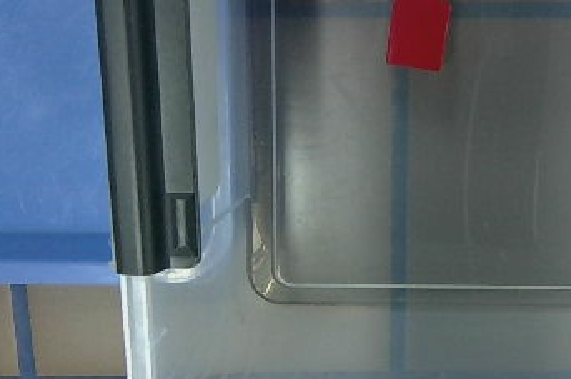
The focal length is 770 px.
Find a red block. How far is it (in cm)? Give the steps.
Position in the image: (420, 5)
Edges: (393, 11), (449, 19)
Apparent size = sqrt((449 - 393)**2 + (19 - 11)**2) = 57 px
Real size ~ 3.1 cm
Depth = focal length * real size / apparent size = 770 * 3.1 / 57 = 41.9 cm
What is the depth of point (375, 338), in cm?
49.8
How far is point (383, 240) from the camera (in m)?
0.48
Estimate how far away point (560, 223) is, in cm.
48.5
